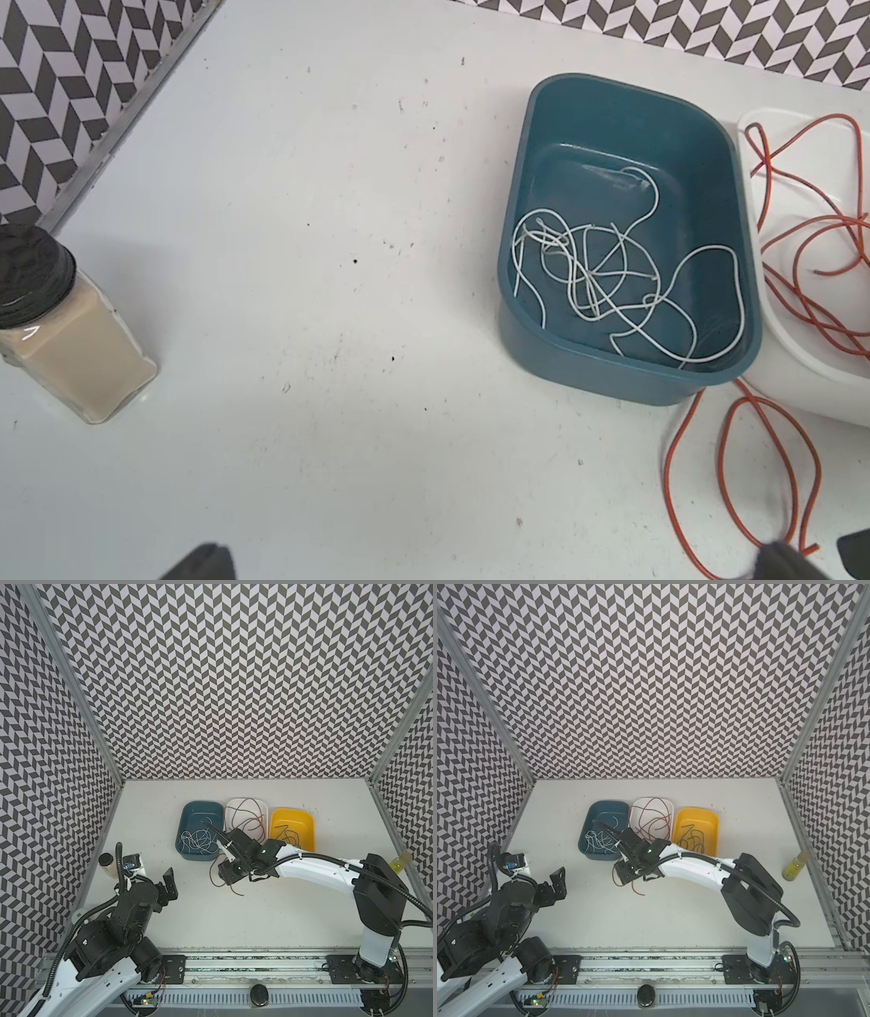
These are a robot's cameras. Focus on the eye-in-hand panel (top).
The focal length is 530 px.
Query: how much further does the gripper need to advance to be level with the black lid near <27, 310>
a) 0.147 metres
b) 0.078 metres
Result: a
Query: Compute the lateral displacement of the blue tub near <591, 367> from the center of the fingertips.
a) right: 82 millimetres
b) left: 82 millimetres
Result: a
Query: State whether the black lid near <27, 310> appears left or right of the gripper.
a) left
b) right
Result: a
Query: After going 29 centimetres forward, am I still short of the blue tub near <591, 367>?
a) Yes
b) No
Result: b
